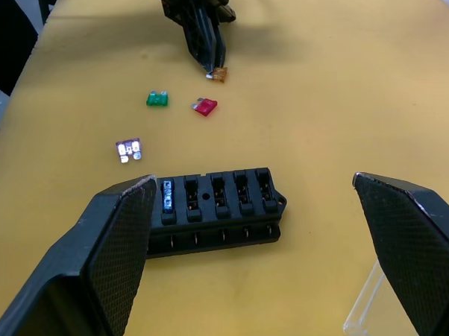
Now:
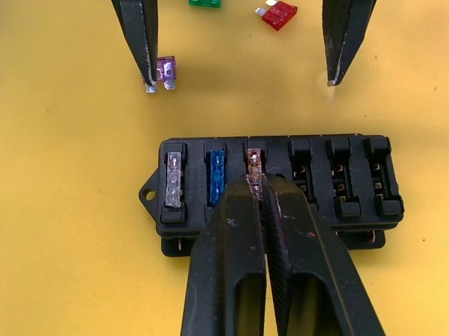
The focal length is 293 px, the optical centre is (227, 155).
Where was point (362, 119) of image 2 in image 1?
[263, 164]
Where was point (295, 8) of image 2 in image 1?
[216, 102]
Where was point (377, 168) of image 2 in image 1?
[265, 186]
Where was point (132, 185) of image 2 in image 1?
hidden
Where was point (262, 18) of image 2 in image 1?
[195, 109]
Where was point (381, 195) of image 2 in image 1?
[267, 200]
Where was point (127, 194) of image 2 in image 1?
hidden
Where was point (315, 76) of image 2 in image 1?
[231, 141]
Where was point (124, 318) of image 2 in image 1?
hidden
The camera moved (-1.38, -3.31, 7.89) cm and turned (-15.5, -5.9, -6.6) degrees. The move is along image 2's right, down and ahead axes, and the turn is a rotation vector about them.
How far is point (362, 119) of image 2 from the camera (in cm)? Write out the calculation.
In image 1: (263, 164)
Lens distortion: small
With the camera's turn undone = (263, 164) rotated by (15.5, 5.9, 6.6) degrees = (299, 89)
Disparity in x = 299 - 362 = -63 px
Pixels from centre = 299 - 227 = 72 px
Depth = (focal length × move right - pixels from centre × move ahead) / disparity = (293 × (-1.38) - 72 × 7.89) / (-63) = (-404.34 - 568.08) / (-63) = -972.42 / (-63) = 15.4 cm
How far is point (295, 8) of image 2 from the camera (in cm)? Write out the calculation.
In image 1: (216, 102)
Lens distortion: small
With the camera's turn undone = (216, 102) rotated by (15.5, 5.9, 6.6) degrees = (258, 14)
Disparity in x = 258 - 295 = -37 px
Pixels from centre = 258 - 227 = 31 px
Depth = (focal length × move right - pixels from centre × move ahead) / disparity = (293 × (-1.38) - 31 × 7.89) / (-37) = (-404.34 - 244.59) / (-37) = -648.93 / (-37) = 17.5 cm
